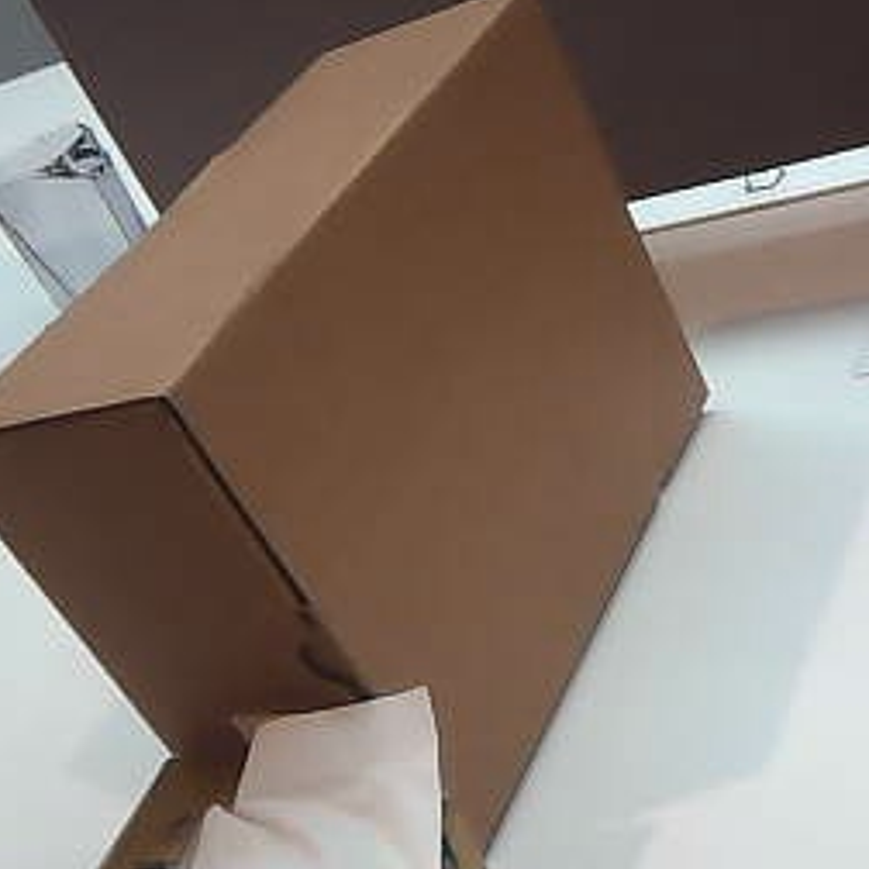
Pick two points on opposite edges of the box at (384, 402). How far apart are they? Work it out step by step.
True size: about 19.0 cm
Edges: (180, 193), (599, 623)
Size in pixels = sqrt((599 - 180)^2 + (623 - 193)^2) = 600 px
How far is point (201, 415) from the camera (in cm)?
37.5
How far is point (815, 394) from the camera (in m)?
0.588
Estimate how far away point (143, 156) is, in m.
0.822
